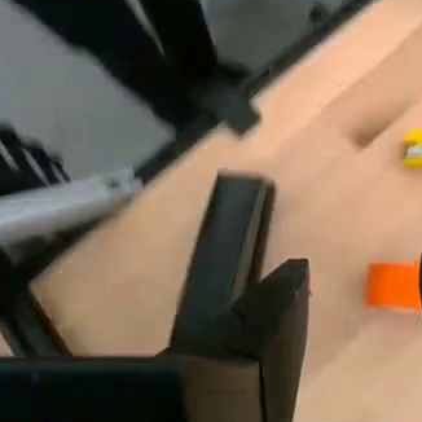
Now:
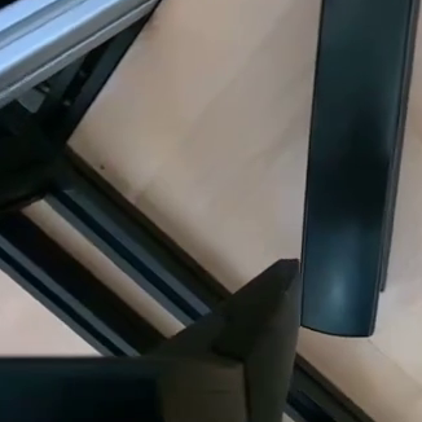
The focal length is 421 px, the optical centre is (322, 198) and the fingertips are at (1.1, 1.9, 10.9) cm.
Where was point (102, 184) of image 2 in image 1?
[43, 316]
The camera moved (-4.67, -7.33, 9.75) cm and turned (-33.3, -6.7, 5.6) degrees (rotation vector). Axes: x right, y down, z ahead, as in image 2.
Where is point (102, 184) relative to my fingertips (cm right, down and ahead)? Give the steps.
In image 1: (43, 316)
Lens distortion: small
Corrected for the turn = (43, 316) rotated by (33.3, 6.7, -5.6) degrees = (111, 88)
Disparity in y = 88 − 184 = -96 px
Pixels from centre = 88 − 198 = -110 px
Depth = (focal length × move down − pixels from centre × move ahead) / disparity = (421 × (-7.33) − (-110) × 9.75) / (-96) = (-3085.93 − (-1072.5)) / (-96) = -2013.43 / (-96) = 21.0 cm
Right of the camera = (x − centre x) × depth / focal length = (102 − 322) × 21.0 / 421 = -11.0 cm
Down from the camera = (y − centre y) × depth / focal length = (184 − 198) × 21.0 / 421 = -0.7 cm
Offset = (right, down, depth) − fingertips = (-11.0, -0.7, 21.0) − (1.1, 1.9, 10.9) = (-12.1, -2.6, 10.1) cm
If I closed now, would that point be between the fingertips? no
